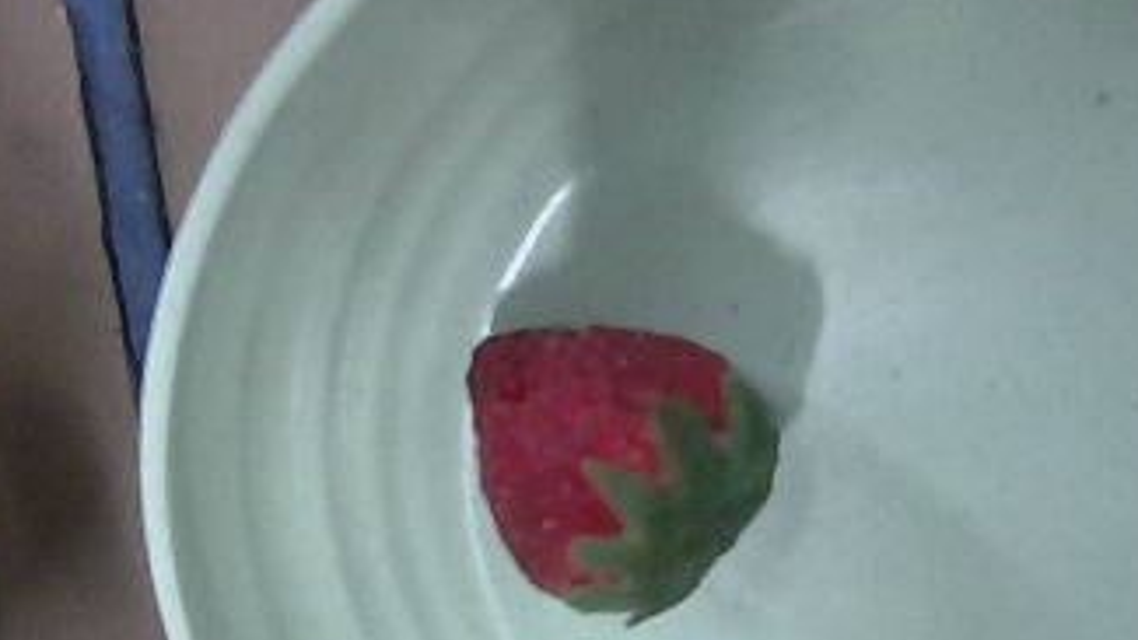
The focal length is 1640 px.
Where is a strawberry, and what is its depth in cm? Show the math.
Location: (621, 435)
Endpoints: (481, 473), (772, 473)
Apparent size = 772 − 481 = 291 px
Actual size ≈ 3.0 cm
Distance from the camera = focal length × actual size ÷ apparent size = 1640 × 3.0 ÷ 291 = 16.9 cm
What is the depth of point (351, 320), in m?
0.178
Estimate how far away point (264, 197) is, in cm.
16.2
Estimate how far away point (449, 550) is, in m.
0.200
